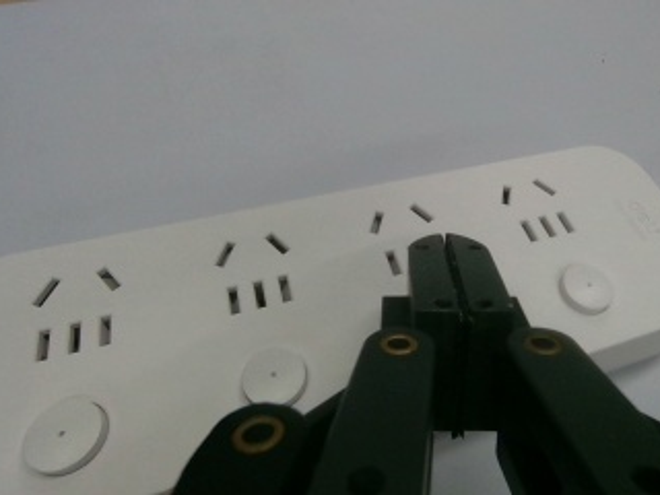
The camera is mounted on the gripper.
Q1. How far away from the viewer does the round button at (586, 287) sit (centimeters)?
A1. The round button at (586, 287) sits about 12.1 cm away.

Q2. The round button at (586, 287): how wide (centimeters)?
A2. Approximately 1.4 cm.

